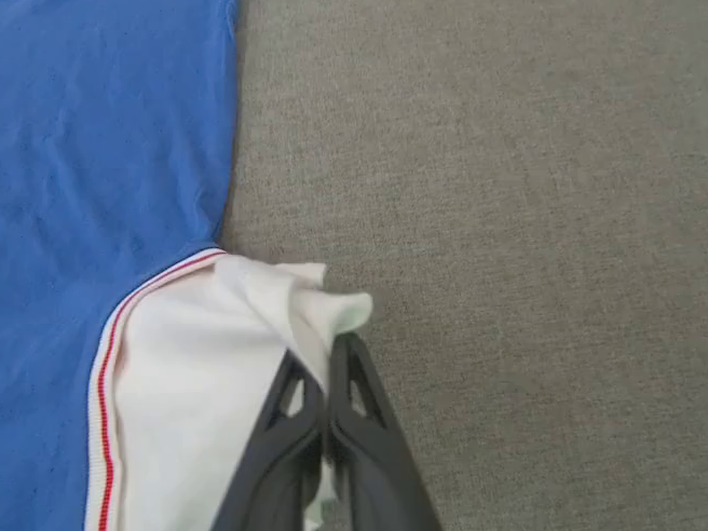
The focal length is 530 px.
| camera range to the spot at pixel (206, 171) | 0.260 metres |
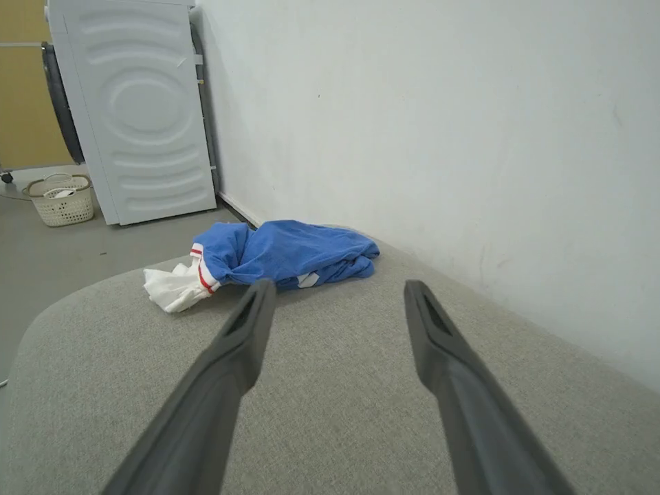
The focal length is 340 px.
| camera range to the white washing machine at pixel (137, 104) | 1.274 metres |
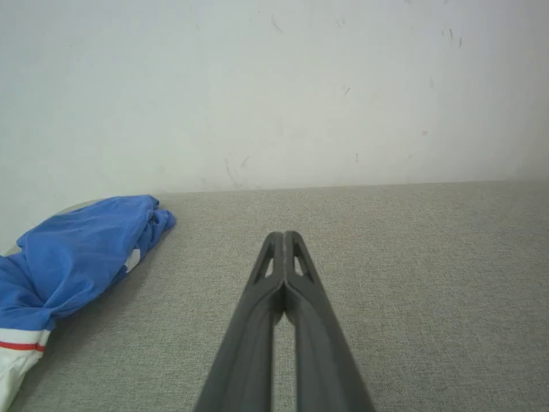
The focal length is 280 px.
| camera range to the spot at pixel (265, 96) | 0.503 metres |
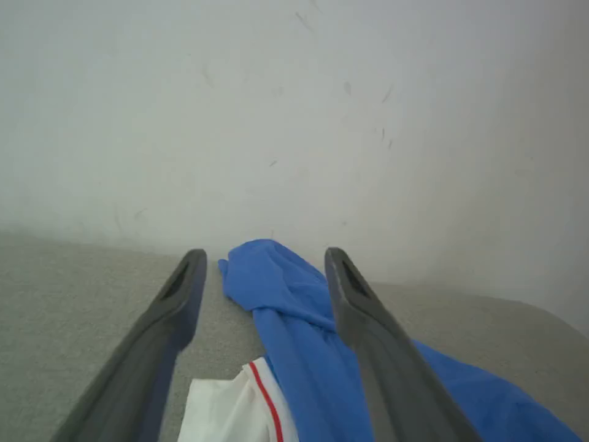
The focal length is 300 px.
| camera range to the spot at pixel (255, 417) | 0.208 metres |
